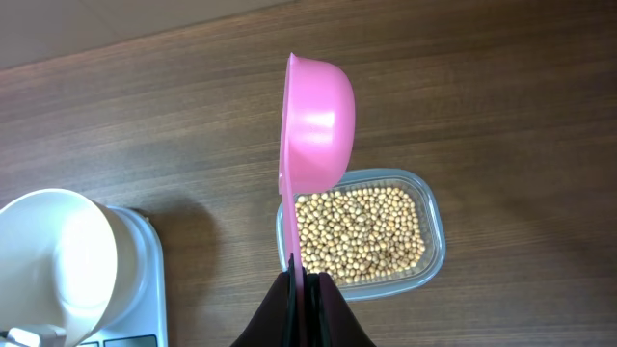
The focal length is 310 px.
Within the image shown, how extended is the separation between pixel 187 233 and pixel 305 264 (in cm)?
17.8

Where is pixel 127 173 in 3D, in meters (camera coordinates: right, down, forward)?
(-0.247, 0.000, 0.432)

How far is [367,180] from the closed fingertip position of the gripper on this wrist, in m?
0.234

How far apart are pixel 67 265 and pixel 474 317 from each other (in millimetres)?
474

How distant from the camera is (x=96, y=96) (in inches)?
18.42

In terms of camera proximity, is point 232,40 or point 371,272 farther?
point 232,40

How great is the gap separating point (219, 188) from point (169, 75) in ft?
0.633

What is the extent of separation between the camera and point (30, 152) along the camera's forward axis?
18.17 inches

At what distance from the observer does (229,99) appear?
0.437 metres

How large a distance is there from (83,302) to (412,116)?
0.455 meters

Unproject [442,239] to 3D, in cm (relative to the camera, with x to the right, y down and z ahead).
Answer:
(12.9, 6.2, 29.1)

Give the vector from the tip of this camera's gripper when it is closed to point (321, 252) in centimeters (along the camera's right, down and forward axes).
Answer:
(1.6, 4.4, 21.8)

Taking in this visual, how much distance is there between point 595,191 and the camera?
350mm

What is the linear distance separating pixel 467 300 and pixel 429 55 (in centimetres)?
30.6

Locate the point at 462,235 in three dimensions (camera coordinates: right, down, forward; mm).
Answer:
(181, 72, 358)

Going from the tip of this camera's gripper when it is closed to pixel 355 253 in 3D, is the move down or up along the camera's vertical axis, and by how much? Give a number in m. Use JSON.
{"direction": "down", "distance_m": 0.048}

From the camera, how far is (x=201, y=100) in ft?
1.452

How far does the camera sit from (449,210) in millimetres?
366

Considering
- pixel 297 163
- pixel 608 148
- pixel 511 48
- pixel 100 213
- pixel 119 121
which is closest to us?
pixel 297 163

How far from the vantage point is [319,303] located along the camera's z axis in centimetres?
7.3

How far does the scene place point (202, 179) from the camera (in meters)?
0.415

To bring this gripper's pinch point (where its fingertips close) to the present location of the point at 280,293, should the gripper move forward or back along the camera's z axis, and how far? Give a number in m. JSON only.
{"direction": "back", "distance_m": 0.018}

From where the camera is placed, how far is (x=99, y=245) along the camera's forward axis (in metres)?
0.367

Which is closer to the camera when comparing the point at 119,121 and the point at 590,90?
the point at 590,90

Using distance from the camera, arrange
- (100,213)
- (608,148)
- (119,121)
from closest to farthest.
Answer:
1. (100,213)
2. (608,148)
3. (119,121)

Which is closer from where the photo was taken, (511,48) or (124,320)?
(124,320)

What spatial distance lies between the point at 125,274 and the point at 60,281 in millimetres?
123
